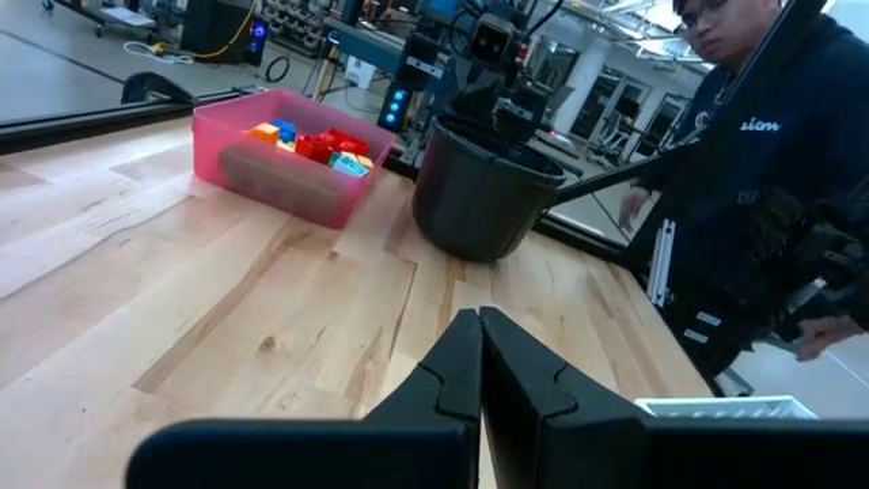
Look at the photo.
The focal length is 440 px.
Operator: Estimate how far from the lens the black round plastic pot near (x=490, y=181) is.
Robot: About 18.7 in
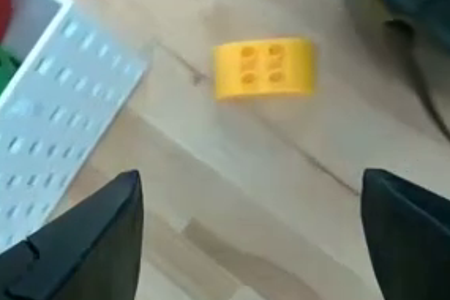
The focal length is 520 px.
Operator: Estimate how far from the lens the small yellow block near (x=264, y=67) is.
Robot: About 12.0 in
